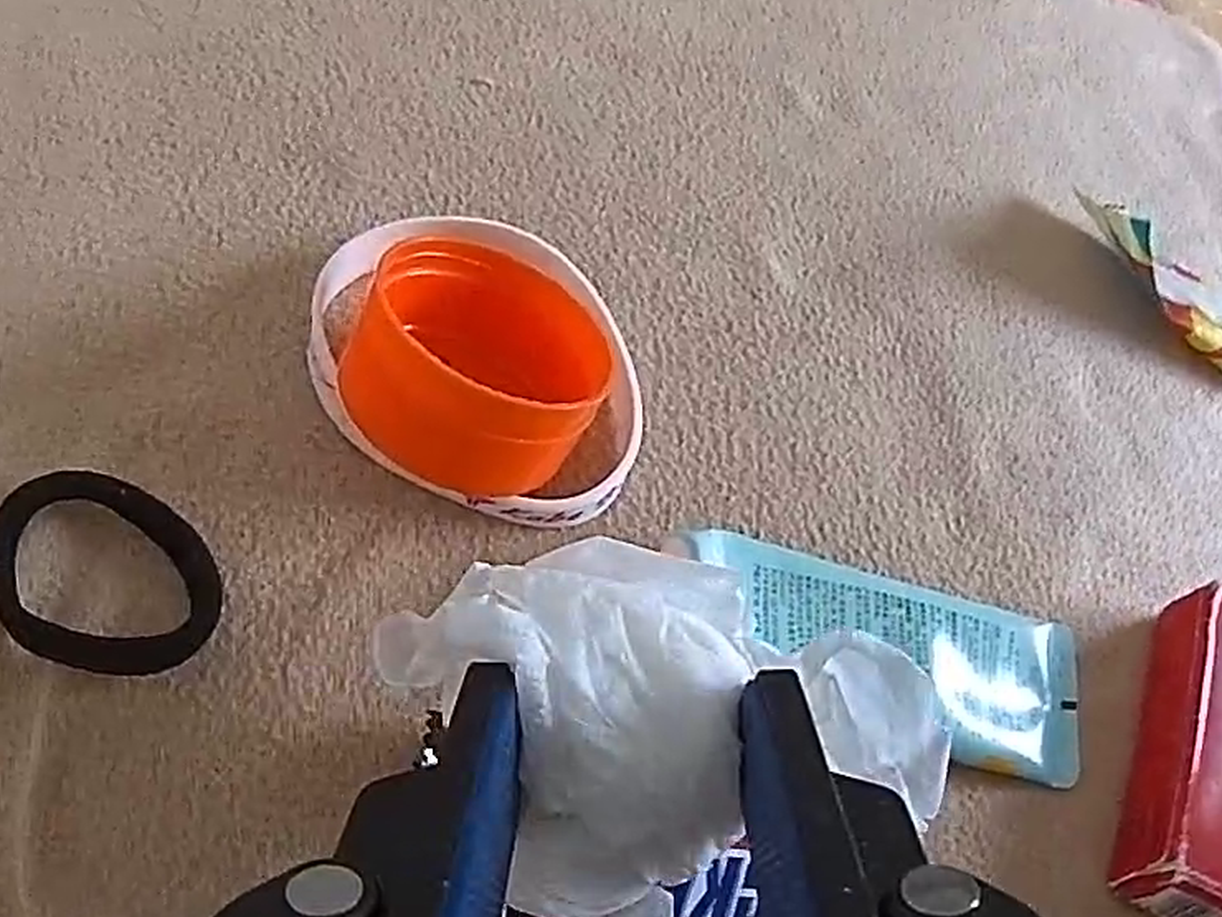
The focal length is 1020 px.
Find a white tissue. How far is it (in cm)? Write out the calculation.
Pixel: (625, 646)
Opposite edges: (596, 537), (721, 848)
Apparent size = √((721 − 596)² + (848 − 537)²) = 335 px
Physical size ≈ 4.1 cm
Distance from the camera = focal length × physical size ÷ apparent size = 1020 × 4.1 ÷ 335 = 12.5 cm
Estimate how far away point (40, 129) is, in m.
0.190
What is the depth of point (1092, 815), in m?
0.189
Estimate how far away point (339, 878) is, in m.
0.076
